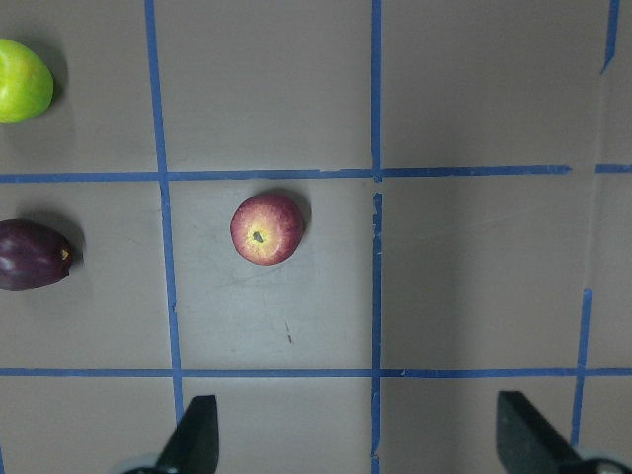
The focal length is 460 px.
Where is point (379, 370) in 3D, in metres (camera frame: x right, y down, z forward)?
(0.073, 0.158, 0.547)

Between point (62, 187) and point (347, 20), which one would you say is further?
point (62, 187)

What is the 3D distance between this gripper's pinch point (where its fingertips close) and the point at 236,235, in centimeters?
32.6

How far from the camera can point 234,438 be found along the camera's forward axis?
0.569 metres

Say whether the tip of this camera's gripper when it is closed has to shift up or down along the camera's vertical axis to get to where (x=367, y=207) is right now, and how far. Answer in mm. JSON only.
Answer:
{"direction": "up", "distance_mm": 92}

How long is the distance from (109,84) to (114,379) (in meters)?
0.348

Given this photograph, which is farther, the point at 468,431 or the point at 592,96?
the point at 468,431

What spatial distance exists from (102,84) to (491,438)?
61.1 centimetres

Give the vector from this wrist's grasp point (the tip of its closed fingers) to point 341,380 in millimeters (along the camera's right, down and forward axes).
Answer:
(15, 113, 391)

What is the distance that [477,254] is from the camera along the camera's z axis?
0.518 meters

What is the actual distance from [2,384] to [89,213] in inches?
9.87

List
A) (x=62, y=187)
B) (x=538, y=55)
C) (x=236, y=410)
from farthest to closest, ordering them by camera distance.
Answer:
(x=236, y=410)
(x=62, y=187)
(x=538, y=55)

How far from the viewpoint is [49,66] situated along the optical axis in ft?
1.632

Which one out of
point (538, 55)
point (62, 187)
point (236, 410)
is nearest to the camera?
point (538, 55)

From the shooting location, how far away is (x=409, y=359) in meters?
0.544

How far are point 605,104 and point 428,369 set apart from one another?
13.82 inches

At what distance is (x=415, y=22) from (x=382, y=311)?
12.48 inches

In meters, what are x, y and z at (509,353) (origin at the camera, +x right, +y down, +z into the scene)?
(0.223, 0.134, 0.537)

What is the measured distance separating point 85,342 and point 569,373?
1.898ft

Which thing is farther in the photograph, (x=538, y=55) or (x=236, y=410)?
(x=236, y=410)

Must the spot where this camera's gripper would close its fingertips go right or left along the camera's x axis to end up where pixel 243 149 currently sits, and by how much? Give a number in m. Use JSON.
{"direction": "left", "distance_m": 0.096}

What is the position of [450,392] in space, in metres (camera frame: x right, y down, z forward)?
(0.158, 0.184, 0.548)

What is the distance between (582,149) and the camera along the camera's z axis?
19.40 inches

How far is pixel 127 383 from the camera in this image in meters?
0.561

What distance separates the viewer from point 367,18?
478mm

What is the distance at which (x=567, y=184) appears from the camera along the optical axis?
50.0 centimetres

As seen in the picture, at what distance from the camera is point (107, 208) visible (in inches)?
20.61
